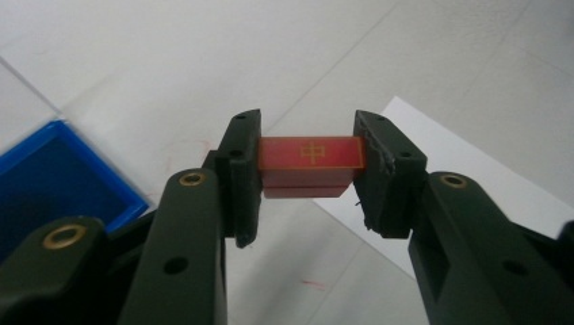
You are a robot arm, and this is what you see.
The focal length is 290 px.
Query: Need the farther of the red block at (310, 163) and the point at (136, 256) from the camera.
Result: The red block at (310, 163)
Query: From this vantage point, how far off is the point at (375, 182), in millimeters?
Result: About 92 millimeters
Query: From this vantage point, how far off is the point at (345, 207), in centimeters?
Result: About 18 centimeters
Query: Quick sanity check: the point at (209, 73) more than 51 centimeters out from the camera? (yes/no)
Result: No
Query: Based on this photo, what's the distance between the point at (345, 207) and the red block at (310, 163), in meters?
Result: About 0.09 meters
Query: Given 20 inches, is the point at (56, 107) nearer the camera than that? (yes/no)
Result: Yes
